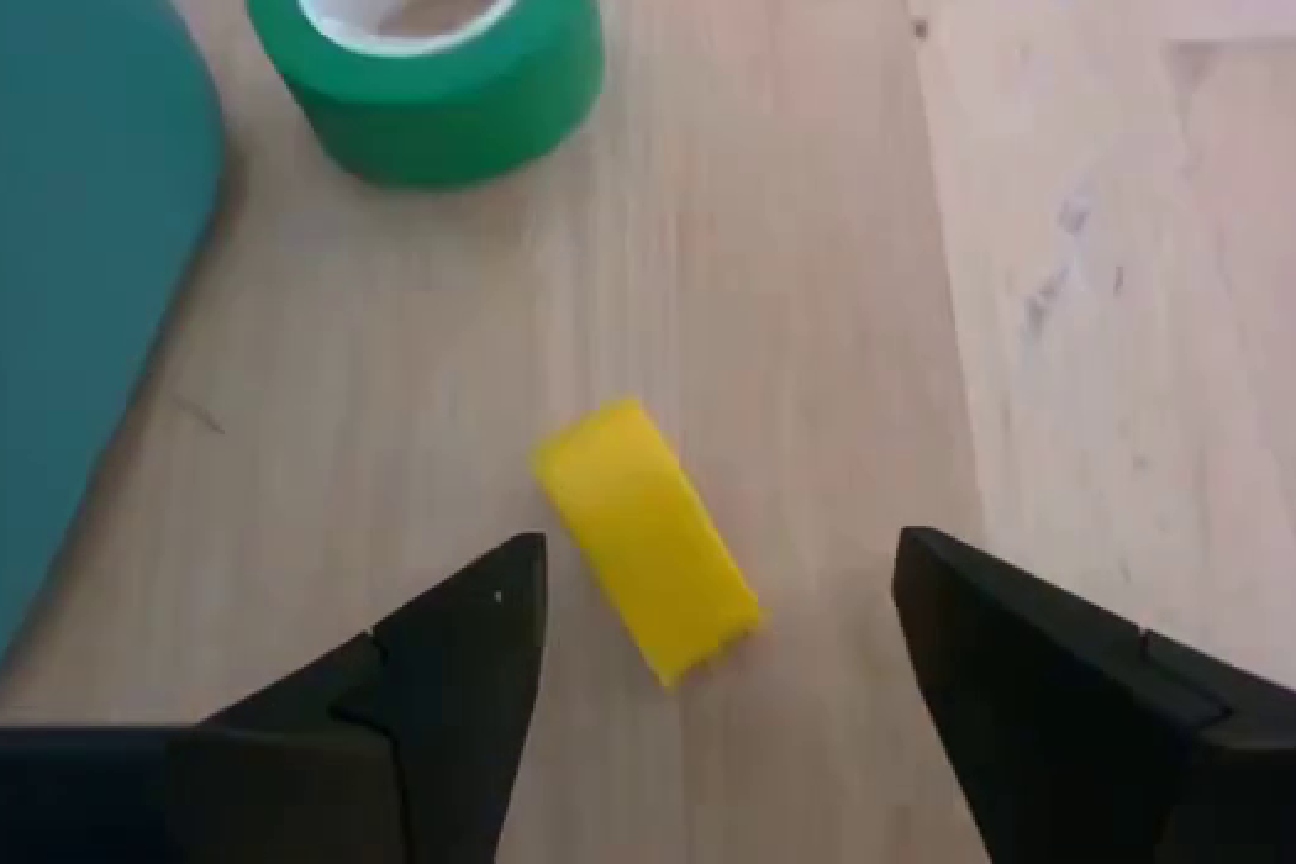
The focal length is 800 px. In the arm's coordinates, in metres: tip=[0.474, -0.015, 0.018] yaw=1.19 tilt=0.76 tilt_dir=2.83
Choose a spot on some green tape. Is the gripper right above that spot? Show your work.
Green tape: pixel (425, 65)
Going straight down, the gripper lands at: (719, 560)
Offset right in the image ≈ -0.046 m
Offset up in the image ≈ 0.082 m
Image right, in the arm's axes = (cos(yaw), sin(yaw)) = (cos(1.19), sin(1.19)) = (0.372, 0.928)
Image up, in the arm's axes = (-sin(yaw), cos(yaw)) = (-0.928, 0.372)
Move = offset right * image right + offset up * image up = -0.046 * (0.372, 0.928) + 0.082 * (-0.928, 0.372) = (-0.093, -0.012) m
Target = tip + move = (0.474, -0.015) + (-0.093, -0.012) = (0.381, -0.027) m
Length of the move = sqrt((-0.093)^2 + (-0.012)^2) = 0.094 m
Lined up (within 0.02 m)? 0.094 >= 0.02, so no
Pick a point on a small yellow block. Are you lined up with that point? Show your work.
Small yellow block: pixel (640, 571)
Going straight down, the gripper lands at: (719, 560)
Offset right in the image ≈ -0.010 m
Offset up in the image ≈ -0.002 m
Image right, in the arm's axes = (cos(yaw), sin(yaw)) = (cos(1.19), sin(1.19)) = (0.372, 0.928)
Image up, in the arm's axes = (-sin(yaw), cos(yaw)) = (-0.928, 0.372)
Move = offset right * image right + offset up * image up = -0.010 * (0.372, 0.928) + (-0.002) * (-0.928, 0.372) = (-0.002, -0.010) m
Target = tip + move = (0.474, -0.015) + (-0.002, -0.010) = (0.472, -0.025) m
Length of the move = sqrt((-0.002)^2 + (-0.010)^2) = 0.010 m
Lined up (within 0.02 m)? 0.010 < 0.02, so yes
